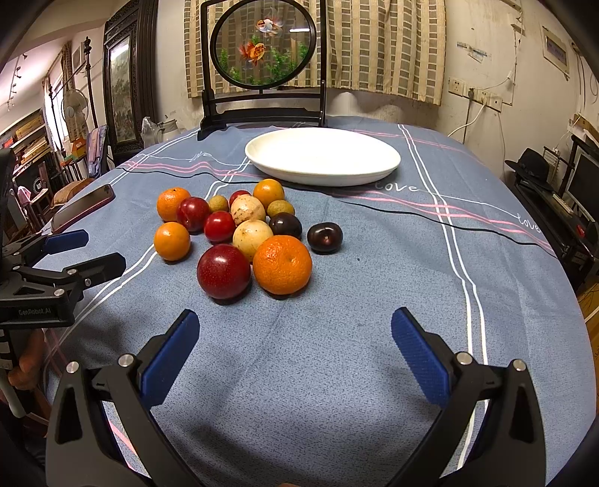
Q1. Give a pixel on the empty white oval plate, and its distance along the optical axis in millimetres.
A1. (322, 155), 390 mm

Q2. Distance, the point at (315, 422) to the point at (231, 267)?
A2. 114 mm

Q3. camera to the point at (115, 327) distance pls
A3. 135 mm

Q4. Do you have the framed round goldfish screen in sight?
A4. Yes

